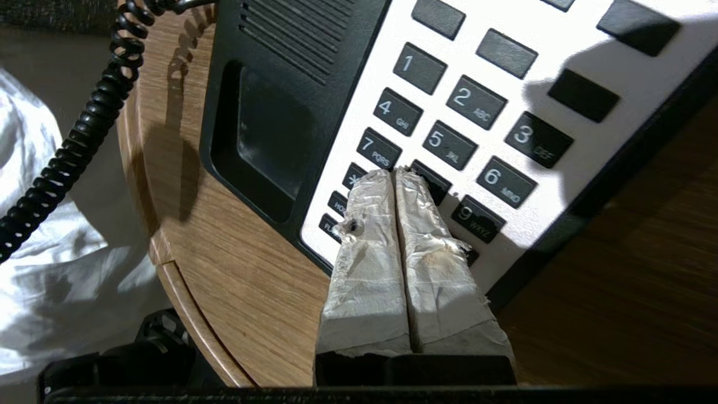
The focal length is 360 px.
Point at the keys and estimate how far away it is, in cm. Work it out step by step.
Pixel: (450, 146)
Edges: (429, 132), (469, 158)
Span in the image = sqrt((469 - 429)**2 + (158 - 132)**2) = 48 px
Actual span ~ 1.5 cm
Depth = focal length * actual span / span in the image = 360 * 1.5 / 48 = 11.2 cm
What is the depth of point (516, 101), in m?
0.096
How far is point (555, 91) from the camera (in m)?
0.090
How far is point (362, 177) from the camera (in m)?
0.119
